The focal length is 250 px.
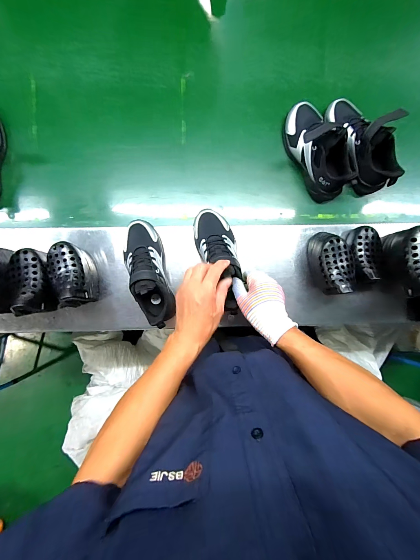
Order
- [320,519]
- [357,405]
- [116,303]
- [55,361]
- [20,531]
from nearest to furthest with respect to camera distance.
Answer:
[320,519], [20,531], [357,405], [116,303], [55,361]

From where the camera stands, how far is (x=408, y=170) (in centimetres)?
59.1

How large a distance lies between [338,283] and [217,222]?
0.895ft

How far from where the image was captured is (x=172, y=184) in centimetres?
60.0

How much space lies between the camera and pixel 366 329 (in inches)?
34.31

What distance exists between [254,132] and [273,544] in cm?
68.4

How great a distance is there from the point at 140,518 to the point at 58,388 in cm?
145.3

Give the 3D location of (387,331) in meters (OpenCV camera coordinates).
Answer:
(0.636, 0.187, 0.899)

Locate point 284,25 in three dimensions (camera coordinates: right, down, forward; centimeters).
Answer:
(17.4, -59.2, 58.1)

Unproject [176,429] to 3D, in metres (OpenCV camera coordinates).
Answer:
(-0.038, 0.170, 0.285)

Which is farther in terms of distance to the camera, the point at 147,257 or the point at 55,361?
the point at 55,361

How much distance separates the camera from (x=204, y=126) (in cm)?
59.5

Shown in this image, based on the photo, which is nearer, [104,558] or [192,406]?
[104,558]

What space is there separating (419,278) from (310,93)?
1.575ft

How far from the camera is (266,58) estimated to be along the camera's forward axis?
58.5cm

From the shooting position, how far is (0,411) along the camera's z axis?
1324 millimetres

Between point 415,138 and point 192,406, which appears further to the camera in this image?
point 415,138

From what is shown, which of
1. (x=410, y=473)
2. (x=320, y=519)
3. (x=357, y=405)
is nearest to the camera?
(x=320, y=519)

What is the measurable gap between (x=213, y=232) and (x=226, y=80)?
1.237 ft

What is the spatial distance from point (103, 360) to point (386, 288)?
1076mm

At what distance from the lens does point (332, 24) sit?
1.904 feet

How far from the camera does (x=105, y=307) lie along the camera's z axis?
58.5 centimetres

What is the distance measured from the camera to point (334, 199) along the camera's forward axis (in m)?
0.61
